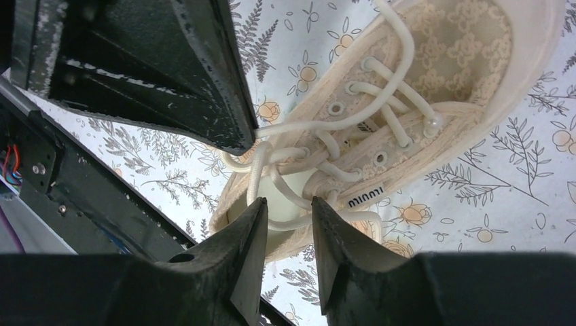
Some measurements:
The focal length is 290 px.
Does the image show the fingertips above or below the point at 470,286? above
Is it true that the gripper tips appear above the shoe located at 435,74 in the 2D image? no
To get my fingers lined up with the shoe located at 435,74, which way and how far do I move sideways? right: 8.5cm
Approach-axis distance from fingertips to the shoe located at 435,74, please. about 6.8cm
